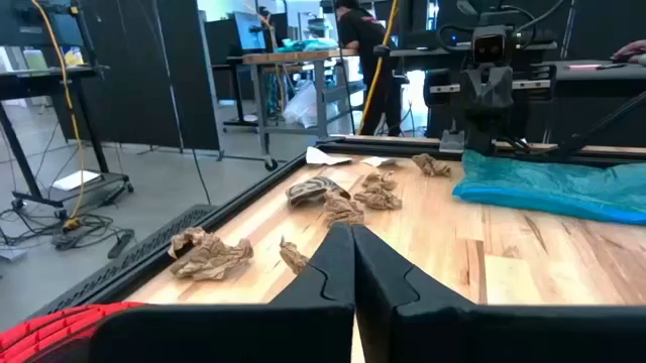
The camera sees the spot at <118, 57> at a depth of 3.35 meters.
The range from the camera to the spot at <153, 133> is 3.65 meters.
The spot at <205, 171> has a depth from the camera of 3.01 meters.
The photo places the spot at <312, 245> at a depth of 0.42 meters.
